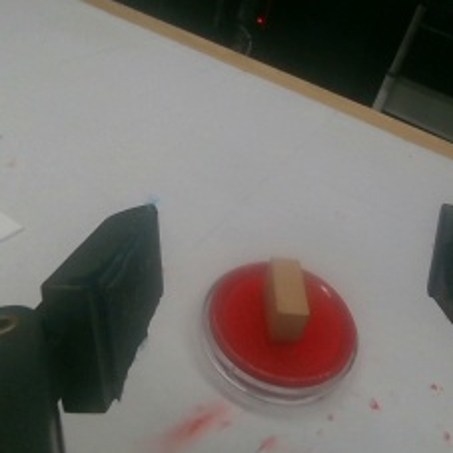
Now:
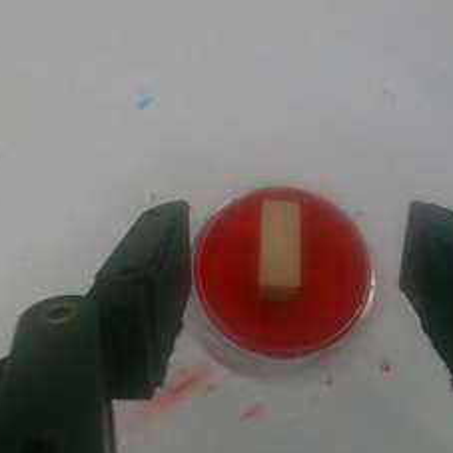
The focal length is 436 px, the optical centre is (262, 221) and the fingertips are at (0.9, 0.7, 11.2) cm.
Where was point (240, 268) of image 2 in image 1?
[248, 316]
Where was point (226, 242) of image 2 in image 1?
[234, 297]
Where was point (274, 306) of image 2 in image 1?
[283, 345]
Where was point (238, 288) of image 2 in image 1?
[250, 330]
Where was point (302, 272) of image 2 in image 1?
[309, 308]
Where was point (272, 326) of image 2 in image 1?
[282, 360]
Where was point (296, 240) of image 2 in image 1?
[302, 282]
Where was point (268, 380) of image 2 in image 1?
[276, 416]
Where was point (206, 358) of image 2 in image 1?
[219, 397]
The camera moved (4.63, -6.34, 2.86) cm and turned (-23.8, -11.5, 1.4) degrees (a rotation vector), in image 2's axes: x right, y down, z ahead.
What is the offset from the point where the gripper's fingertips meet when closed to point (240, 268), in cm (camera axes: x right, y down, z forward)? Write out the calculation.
Match in image 1: (248, 316)
Lens distortion: small
Without the rotation = (248, 316) rotated by (23.8, 11.5, -1.4) degrees = (338, 131)
Parallax in y = 131 - 268 = -137 px
Pixels from centre = 131 - 221 = -90 px
Depth = (focal length * move down - pixels from centre * move ahead) / parallax = (436 * (-6.34) - (-90) * 2.86) / (-137) = (-2764.24 - (-257.4)) / (-137) = -2506.84 / (-137) = 18.3 cm
Right of the camera = (x - centre x) * depth / focal length = (240 - 262) * 18.3 / 436 = -0.9 cm
Down from the camera = (y - centre y) * depth / focal length = (268 - 221) * 18.3 / 436 = 2.0 cm
Offset = (right, down, depth) - fingertips = (-0.9, 2.0, 18.3) - (0.9, 0.7, 11.2) = (-1.8, 1.3, 7.1) cm
Would the fingertips close on that exact spot? no
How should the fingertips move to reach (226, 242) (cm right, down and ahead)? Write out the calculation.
Match in image 1: (234, 297)
Lens distortion: small
Without the rotation = (234, 297) rotated by (23.8, 11.5, -1.4) degrees = (323, 112)
Parallax in y = 112 - 242 = -130 px
Pixels from centre = 112 - 221 = -109 px
Depth = (focal length * move down - pixels from centre * move ahead) / parallax = (436 * (-6.34) - (-109) * 2.86) / (-130) = (-2764.24 - (-311.74)) / (-130) = -2452.5 / (-130) = 18.9 cm
Right of the camera = (x - centre x) * depth / focal length = (226 - 262) * 18.9 / 436 = -1.6 cm
Down from the camera = (y - centre y) * depth / focal length = (242 - 221) * 18.9 / 436 = 0.9 cm
Offset = (right, down, depth) - fingertips = (-1.6, 0.9, 18.9) - (0.9, 0.7, 11.2) = (-2.5, 0.2, 7.7) cm
Would the fingertips close on that exact spot? no
